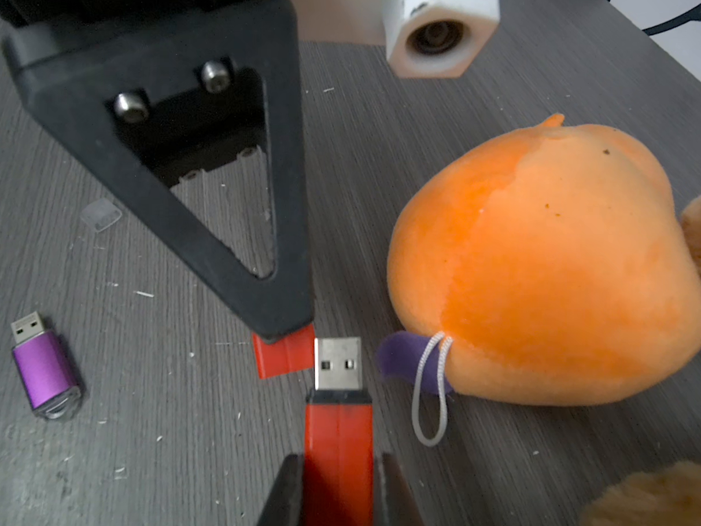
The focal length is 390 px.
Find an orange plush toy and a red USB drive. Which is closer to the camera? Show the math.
Orange plush toy: pixel (542, 268), depth ~ 12.6 cm
Red USB drive: pixel (338, 482), depth ~ 8.9 cm
Compare the depths: 8.9 < 12.6
Closer to the camera: red USB drive
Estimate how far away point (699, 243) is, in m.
0.143
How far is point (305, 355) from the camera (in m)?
0.107
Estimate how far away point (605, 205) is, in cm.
13.3
